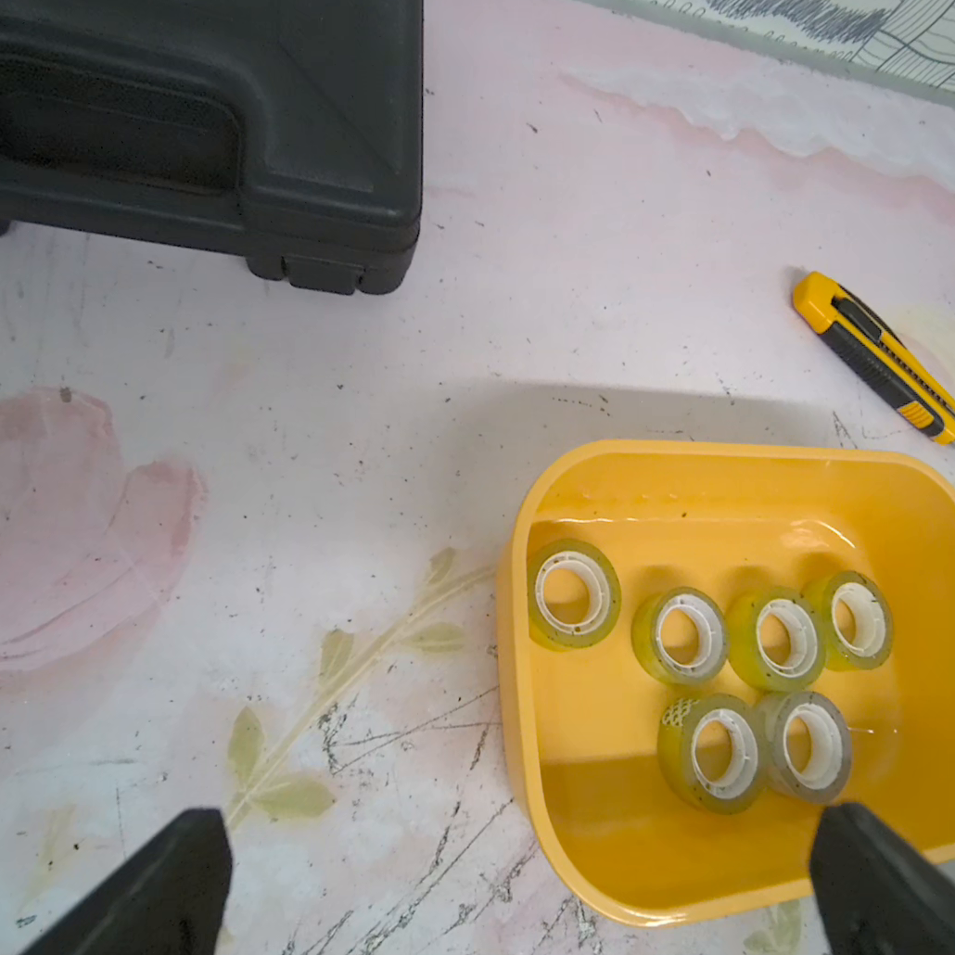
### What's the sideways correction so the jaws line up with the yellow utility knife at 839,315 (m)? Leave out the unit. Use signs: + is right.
0.194

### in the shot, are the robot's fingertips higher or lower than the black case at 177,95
lower

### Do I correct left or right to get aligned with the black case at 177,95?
left

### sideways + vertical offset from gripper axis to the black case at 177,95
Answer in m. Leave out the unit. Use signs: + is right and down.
(-0.133, -0.106)

